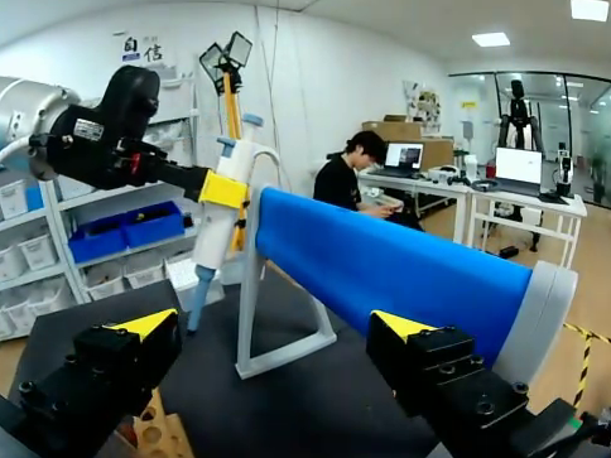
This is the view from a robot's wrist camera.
Taking depth into account, the pipette at (211, 258) and pixel (323, 186) are 141 cm apart.
The z-distance from the camera to the pipette at (211, 258) is 23 cm.
Along the camera's viewing axis, pixel (221, 419) is 27 cm out.
Looking through the camera, pixel (128, 425) is about 23 cm away.
Pixel (266, 109) sits 243 cm from the camera.
